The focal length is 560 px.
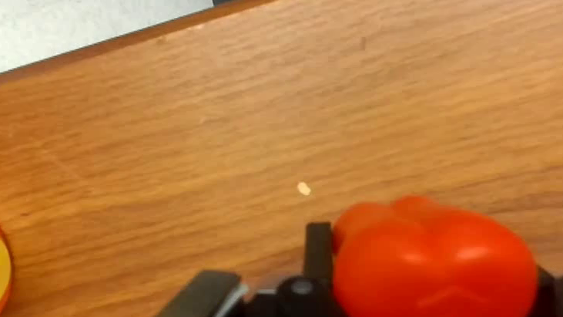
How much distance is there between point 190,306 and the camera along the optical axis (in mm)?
116

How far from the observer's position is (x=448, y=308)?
119mm

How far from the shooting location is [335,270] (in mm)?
131

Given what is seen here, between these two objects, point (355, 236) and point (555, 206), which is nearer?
point (355, 236)

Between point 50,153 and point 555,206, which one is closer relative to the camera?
point 555,206

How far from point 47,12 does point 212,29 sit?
2.874 ft

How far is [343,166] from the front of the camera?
0.214m

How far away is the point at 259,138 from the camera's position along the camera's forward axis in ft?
0.713

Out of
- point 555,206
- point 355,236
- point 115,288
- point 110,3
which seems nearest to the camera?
point 355,236

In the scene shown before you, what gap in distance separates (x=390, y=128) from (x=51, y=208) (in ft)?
0.454

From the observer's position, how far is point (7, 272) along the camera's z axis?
0.754 feet

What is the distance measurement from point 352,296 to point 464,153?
10.5 centimetres

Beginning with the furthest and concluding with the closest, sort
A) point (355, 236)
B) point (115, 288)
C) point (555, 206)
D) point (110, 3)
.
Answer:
1. point (110, 3)
2. point (115, 288)
3. point (555, 206)
4. point (355, 236)

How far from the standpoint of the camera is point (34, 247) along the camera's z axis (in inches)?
9.17

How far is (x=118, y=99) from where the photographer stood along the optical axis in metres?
0.224

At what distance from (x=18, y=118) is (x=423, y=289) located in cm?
18.0

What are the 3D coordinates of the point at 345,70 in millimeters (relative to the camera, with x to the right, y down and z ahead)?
(24, -32, 211)

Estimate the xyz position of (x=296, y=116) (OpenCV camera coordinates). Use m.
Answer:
(0.006, -0.015, 0.215)

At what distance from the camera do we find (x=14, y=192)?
0.233 m

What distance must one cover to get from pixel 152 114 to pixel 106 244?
5.6 cm

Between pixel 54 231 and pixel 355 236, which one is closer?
pixel 355 236

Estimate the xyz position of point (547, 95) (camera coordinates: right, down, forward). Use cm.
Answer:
(9.6, -2.3, 20.2)

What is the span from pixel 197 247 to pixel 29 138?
8.0cm
